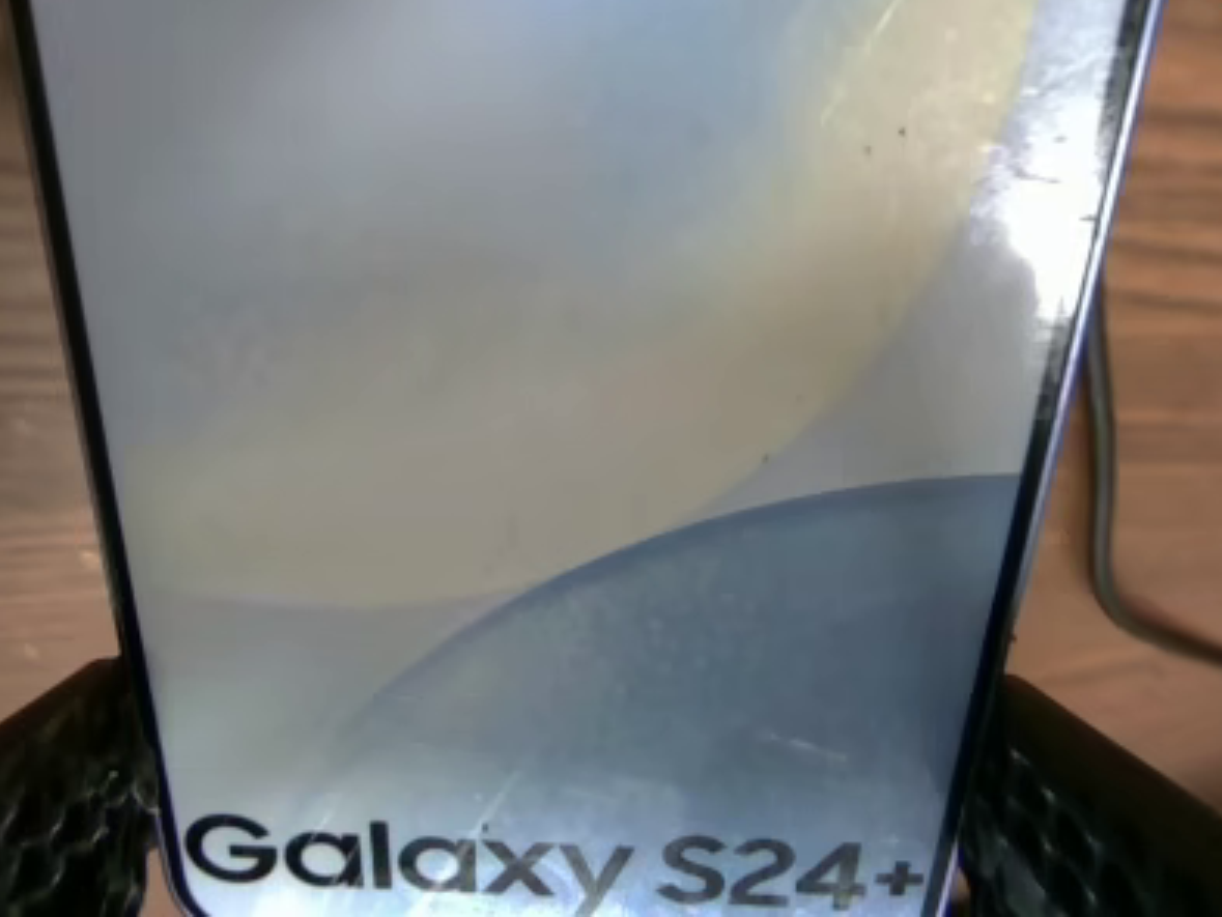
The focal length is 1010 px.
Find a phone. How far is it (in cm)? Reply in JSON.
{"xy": [583, 107], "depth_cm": 6.4}
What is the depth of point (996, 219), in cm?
6.6
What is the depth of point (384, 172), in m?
0.066
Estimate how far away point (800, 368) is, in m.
0.070
